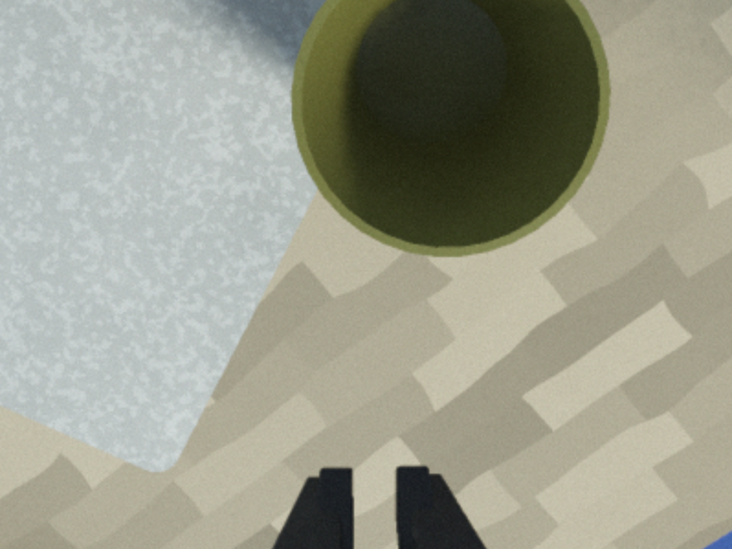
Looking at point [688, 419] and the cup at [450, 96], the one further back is point [688, 419].
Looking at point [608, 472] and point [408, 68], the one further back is point [608, 472].
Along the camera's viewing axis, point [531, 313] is 377 mm out.
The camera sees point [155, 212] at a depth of 362 mm.
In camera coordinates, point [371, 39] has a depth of 334 mm.
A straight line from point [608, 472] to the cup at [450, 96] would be 186 mm long.
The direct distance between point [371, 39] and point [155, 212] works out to 112 mm.
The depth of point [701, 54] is 340 mm.
